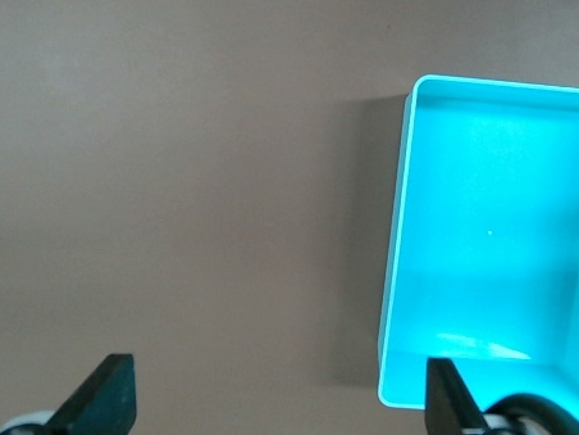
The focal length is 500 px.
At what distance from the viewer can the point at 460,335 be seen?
0.58 meters

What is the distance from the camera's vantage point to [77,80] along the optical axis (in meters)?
0.55

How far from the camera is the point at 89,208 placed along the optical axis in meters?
0.57

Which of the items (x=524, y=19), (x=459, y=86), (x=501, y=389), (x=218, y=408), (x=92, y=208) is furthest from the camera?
(x=218, y=408)

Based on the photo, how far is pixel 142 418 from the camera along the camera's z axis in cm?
62.1

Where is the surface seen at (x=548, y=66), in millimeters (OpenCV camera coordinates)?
(280, -163, 508)

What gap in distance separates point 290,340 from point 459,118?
317mm

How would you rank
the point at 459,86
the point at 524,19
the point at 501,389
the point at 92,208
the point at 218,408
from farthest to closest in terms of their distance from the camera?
the point at 218,408
the point at 92,208
the point at 501,389
the point at 524,19
the point at 459,86

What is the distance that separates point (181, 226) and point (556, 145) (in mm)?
427

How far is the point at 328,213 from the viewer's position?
1.826ft

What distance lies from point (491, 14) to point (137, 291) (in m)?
0.50

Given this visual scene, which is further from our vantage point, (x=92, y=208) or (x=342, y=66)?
(x=92, y=208)

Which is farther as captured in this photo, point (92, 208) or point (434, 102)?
point (92, 208)

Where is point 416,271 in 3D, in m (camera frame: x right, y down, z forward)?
(0.146, 0.061, 0.564)

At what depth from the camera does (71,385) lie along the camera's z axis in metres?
0.62

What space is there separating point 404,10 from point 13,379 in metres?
0.62

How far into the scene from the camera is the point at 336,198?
553mm

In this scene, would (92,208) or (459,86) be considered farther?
(92,208)

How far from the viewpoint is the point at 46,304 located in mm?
600

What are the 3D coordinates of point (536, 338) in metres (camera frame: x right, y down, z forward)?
(0.288, 0.140, 0.569)

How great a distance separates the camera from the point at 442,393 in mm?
128

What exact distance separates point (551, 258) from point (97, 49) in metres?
0.56

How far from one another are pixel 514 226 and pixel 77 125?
0.50 m
